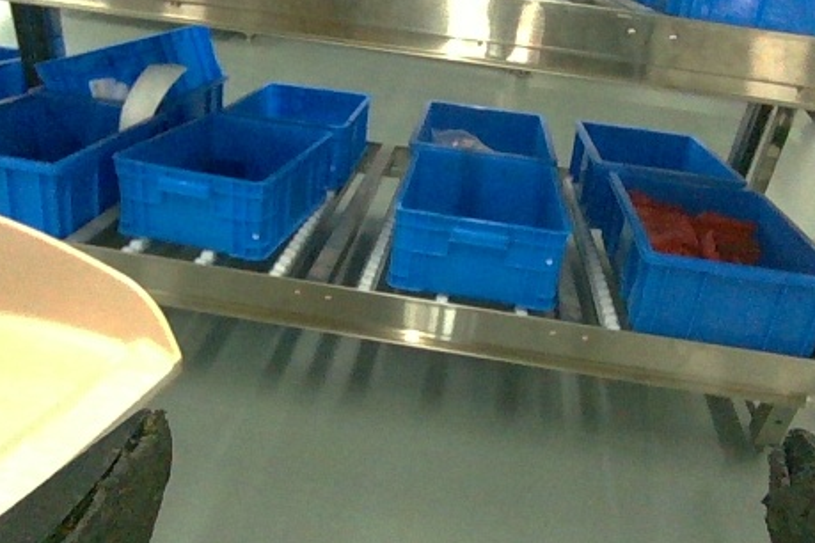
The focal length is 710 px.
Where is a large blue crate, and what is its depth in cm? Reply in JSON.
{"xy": [483, 233], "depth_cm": 127.9}
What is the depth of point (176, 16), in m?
1.081
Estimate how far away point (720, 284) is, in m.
1.256
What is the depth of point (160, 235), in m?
1.415
